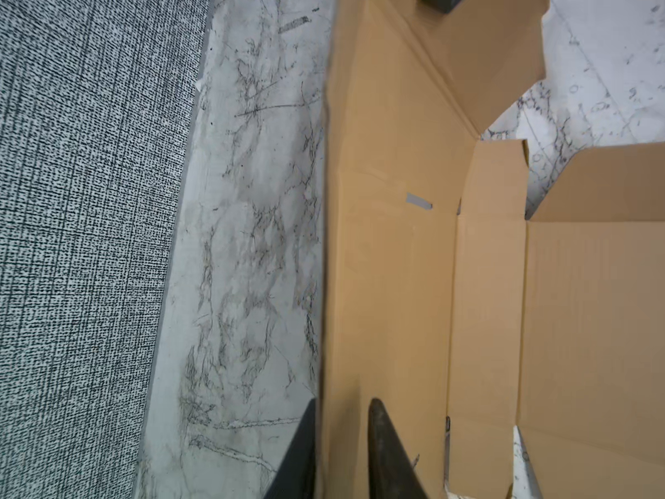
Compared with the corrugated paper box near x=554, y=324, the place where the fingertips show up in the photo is lower.
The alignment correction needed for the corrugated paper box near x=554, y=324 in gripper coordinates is 151 mm right and 41 mm down.
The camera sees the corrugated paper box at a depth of 197 mm.
